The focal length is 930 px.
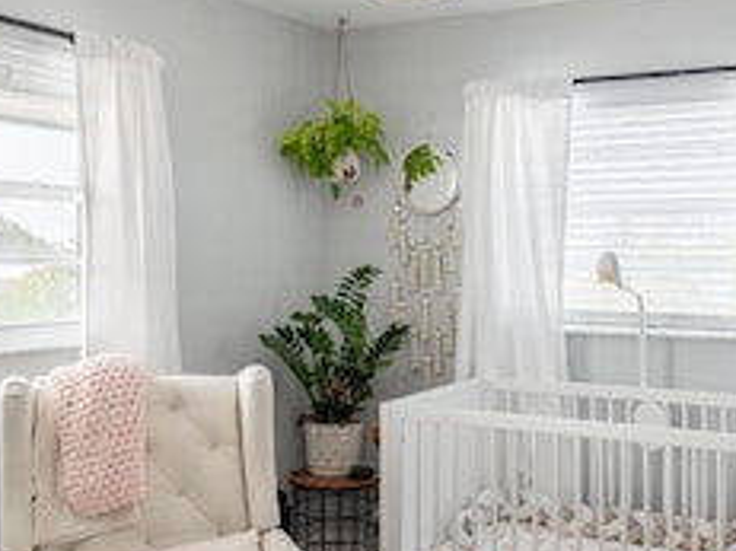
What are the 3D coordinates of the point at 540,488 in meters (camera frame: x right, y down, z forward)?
(0.65, 0.79, 3.41)

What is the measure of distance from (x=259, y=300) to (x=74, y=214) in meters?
0.96

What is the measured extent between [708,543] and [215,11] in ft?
8.63

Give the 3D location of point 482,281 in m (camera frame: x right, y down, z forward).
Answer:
(0.47, 0.02, 3.64)

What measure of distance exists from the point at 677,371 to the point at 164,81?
85.1 inches

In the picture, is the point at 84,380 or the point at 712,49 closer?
the point at 84,380

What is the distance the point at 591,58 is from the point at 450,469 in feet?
5.49

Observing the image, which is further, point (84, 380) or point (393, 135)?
point (393, 135)

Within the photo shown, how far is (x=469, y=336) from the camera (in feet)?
12.1

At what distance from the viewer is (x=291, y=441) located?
4035 millimetres

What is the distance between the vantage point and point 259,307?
12.7ft

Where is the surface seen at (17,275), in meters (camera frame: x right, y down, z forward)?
(-1.05, 0.00, 2.98)

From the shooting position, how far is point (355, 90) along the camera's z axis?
4.17m

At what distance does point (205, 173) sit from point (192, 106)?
0.25 m

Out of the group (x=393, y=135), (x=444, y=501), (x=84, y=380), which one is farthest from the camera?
(x=393, y=135)

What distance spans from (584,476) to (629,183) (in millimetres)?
1130

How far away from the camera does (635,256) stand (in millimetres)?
3478

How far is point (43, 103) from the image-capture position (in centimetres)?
300

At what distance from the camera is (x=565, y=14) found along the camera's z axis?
11.9 feet

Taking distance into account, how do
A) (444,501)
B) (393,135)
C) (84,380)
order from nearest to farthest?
(84,380)
(444,501)
(393,135)

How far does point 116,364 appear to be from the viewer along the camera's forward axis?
265cm

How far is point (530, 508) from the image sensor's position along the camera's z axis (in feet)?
10.6

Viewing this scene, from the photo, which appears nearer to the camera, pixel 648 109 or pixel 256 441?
pixel 256 441
